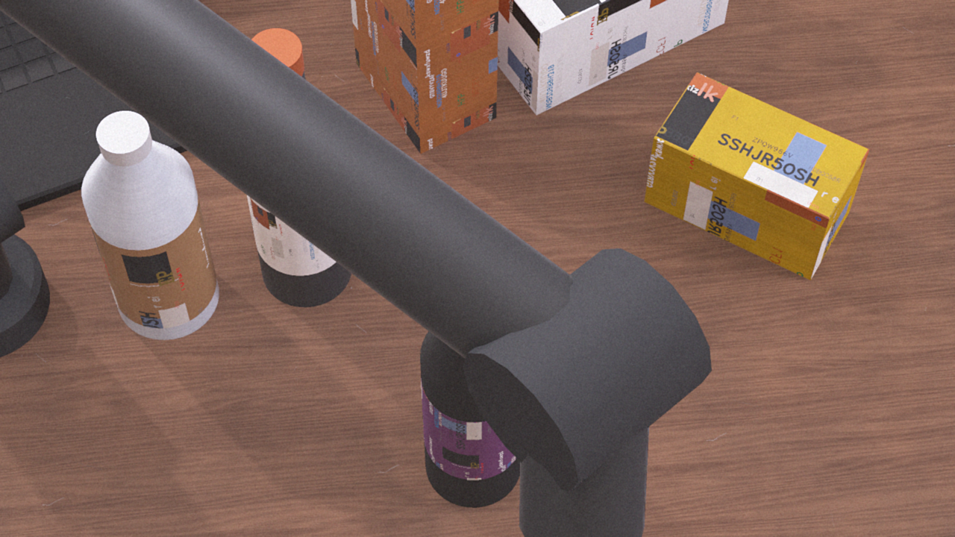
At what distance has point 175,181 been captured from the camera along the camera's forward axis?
1059 mm

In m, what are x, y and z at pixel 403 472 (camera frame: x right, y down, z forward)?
(-0.046, 0.127, 1.114)

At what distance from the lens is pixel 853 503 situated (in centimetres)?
110.4

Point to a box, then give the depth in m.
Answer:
(753,174), 1.143 m

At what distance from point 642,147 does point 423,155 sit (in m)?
0.152

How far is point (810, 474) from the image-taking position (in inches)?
43.87

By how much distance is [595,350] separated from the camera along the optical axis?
2.152 ft

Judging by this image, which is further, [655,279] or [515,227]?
[515,227]

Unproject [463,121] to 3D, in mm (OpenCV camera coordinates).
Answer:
(-10, -102, 1239)

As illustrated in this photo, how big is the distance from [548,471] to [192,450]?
1.596ft

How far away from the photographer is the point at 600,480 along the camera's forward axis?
679 mm

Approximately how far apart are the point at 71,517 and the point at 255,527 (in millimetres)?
113

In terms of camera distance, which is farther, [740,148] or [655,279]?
[740,148]

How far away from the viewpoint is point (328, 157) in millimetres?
676

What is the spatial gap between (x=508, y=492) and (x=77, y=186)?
1.207 feet

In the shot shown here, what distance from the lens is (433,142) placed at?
1.238 metres

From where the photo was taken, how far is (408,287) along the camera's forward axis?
675 millimetres
